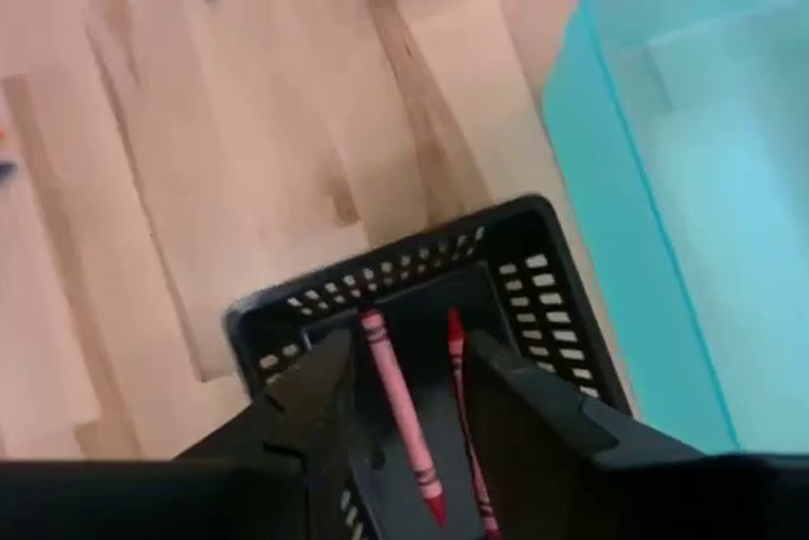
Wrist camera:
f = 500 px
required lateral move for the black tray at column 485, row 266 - Right
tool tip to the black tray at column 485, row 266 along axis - 10.3cm
